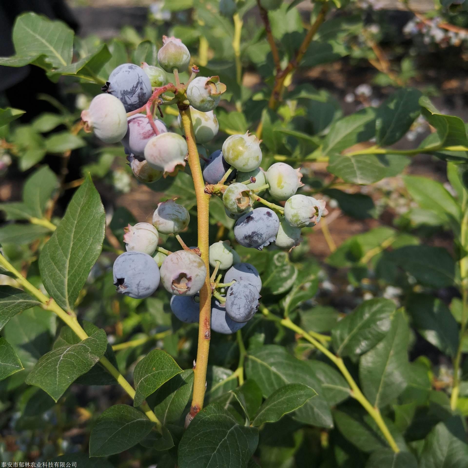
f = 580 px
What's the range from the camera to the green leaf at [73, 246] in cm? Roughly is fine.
20 cm

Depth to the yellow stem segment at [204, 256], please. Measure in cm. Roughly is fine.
18 cm

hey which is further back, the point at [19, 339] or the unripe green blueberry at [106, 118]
the point at [19, 339]

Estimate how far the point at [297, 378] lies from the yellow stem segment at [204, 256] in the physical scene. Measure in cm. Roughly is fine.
8 cm

